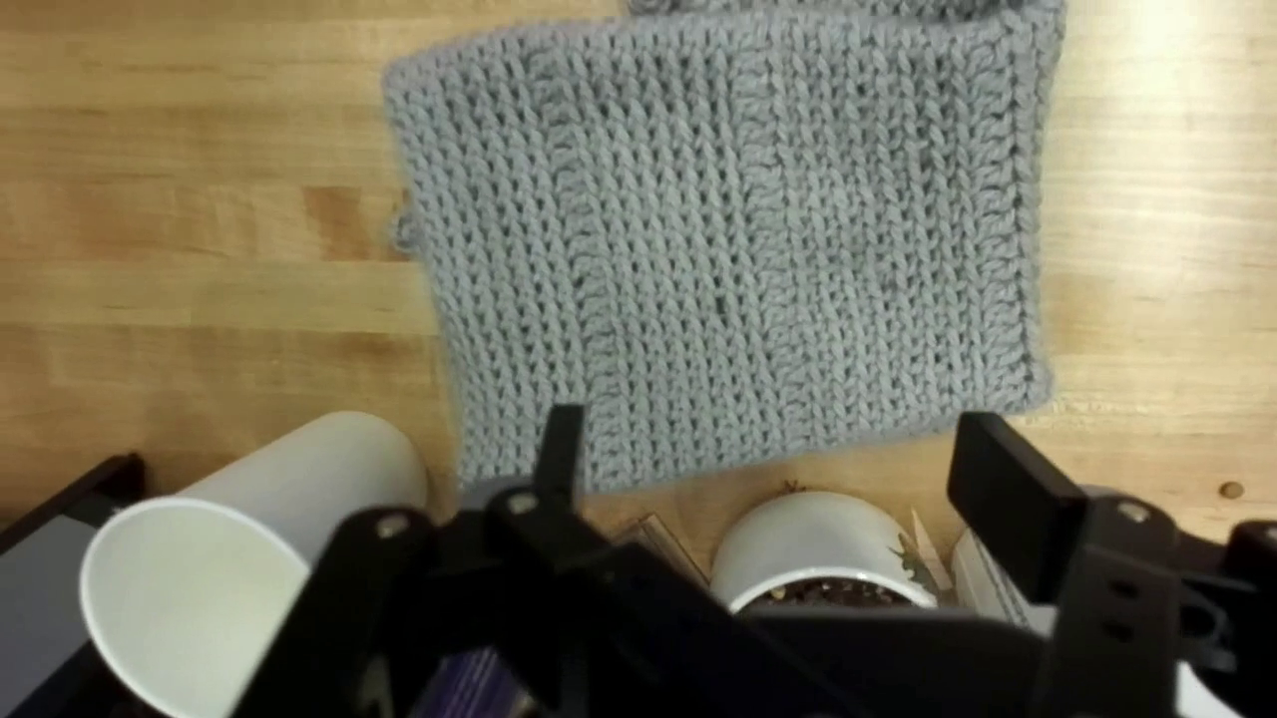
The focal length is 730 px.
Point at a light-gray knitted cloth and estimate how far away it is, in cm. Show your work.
Pixel: (720, 217)
Edge pixels: (432, 281), (1036, 179)
Span in pixels = √((1036 − 432)² + (281 − 179)²) = 613 px
Physical span ≈ 18.7 cm
Depth = focal length × physical span ÷ span in pixels = 730 × 18.7 ÷ 613 = 22.3 cm
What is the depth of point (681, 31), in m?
0.209
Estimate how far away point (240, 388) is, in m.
0.287
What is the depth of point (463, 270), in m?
0.239
